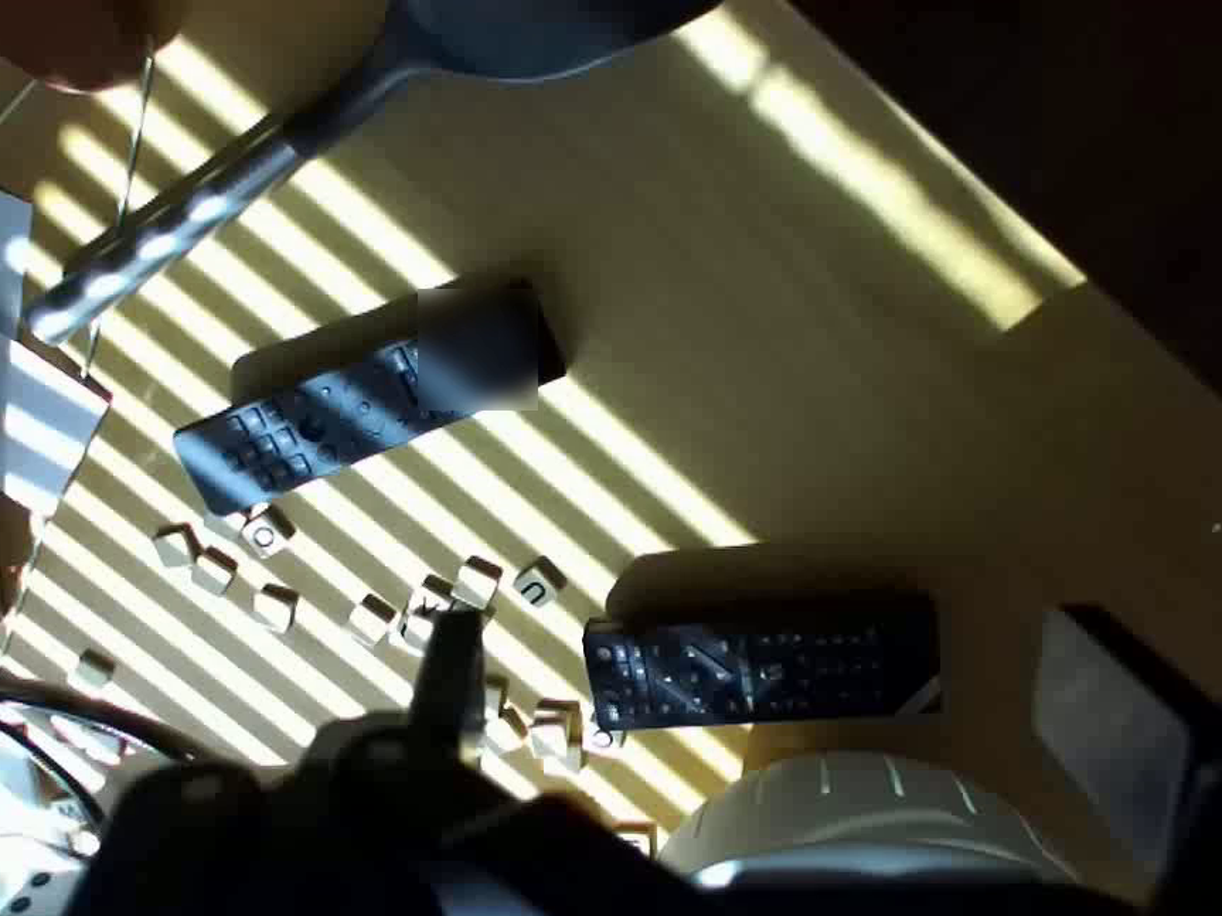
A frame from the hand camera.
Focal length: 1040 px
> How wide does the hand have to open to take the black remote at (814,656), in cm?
about 5.4 centimetres
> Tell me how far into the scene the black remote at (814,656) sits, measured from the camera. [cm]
about 46.7 centimetres
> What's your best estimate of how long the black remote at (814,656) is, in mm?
about 157 millimetres
